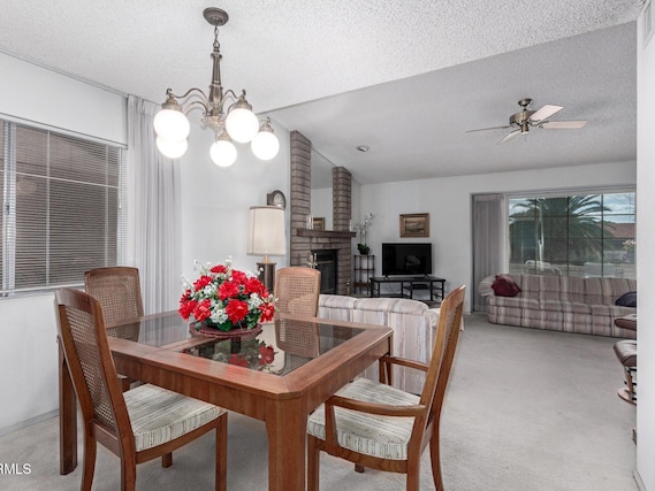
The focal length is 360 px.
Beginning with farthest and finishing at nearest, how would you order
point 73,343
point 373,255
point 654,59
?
1. point 373,255
2. point 654,59
3. point 73,343

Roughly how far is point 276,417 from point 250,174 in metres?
3.56

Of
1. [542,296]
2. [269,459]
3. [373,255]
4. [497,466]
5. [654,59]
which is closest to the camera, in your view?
[269,459]

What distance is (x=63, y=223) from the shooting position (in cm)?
262

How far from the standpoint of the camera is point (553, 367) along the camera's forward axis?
11.9 feet

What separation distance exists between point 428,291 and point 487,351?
266 cm

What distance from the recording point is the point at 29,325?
7.91 feet

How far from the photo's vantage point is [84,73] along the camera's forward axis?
2.55m

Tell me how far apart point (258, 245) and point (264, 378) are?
247cm

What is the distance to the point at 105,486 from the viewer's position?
69.1 inches

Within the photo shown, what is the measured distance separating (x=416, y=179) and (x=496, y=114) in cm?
280

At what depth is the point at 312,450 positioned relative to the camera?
1.52 m

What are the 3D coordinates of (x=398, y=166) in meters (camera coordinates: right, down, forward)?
(1.22, -1.36, 6.15)

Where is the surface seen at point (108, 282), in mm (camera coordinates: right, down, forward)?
(-1426, 240, 2287)

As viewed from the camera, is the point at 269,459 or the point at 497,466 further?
the point at 497,466

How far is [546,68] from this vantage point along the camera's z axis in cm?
316

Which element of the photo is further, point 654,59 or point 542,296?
point 542,296

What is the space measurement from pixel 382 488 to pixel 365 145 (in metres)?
4.53

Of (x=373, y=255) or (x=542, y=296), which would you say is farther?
(x=373, y=255)

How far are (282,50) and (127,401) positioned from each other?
2191mm

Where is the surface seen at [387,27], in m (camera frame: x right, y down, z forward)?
(0.34, -1.24, 2.04)

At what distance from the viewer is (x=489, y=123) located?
14.5 ft

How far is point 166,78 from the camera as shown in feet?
8.77
